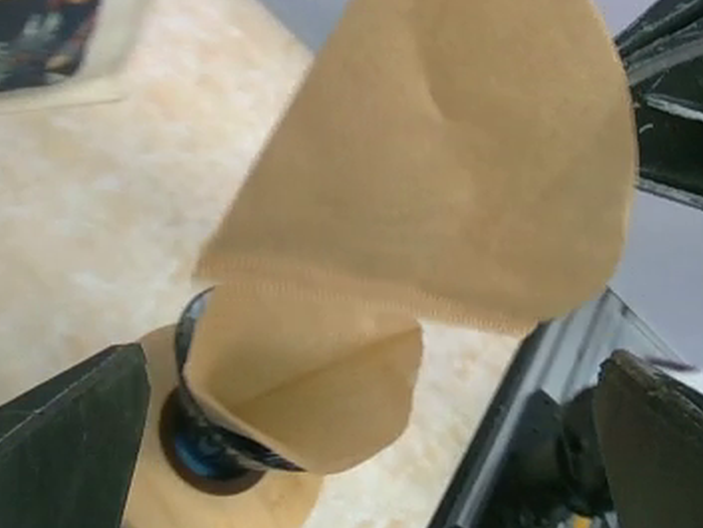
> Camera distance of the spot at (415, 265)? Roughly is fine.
I'd estimate 19 cm.
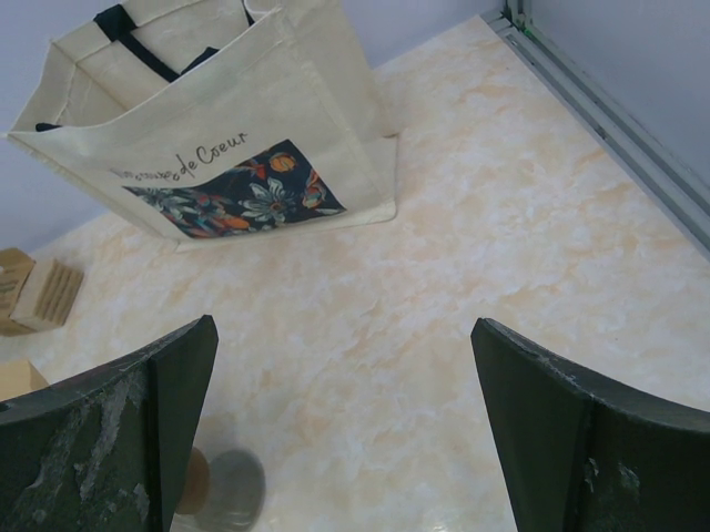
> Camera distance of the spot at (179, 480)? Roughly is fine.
I'd estimate 12 cm.
